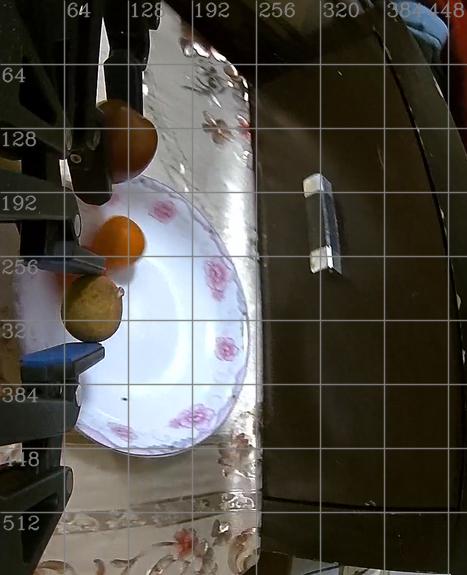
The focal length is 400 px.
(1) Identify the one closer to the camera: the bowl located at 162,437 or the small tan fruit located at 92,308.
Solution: the small tan fruit
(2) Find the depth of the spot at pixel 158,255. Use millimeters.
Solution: 276 millimeters
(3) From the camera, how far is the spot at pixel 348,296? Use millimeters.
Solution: 298 millimeters
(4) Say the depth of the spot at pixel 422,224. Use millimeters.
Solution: 273 millimeters
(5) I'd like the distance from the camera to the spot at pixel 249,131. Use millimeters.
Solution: 415 millimeters
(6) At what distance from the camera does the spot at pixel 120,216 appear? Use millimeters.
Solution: 237 millimeters
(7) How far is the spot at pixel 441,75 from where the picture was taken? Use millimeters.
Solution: 423 millimeters
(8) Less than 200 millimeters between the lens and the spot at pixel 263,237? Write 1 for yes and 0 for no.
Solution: 0
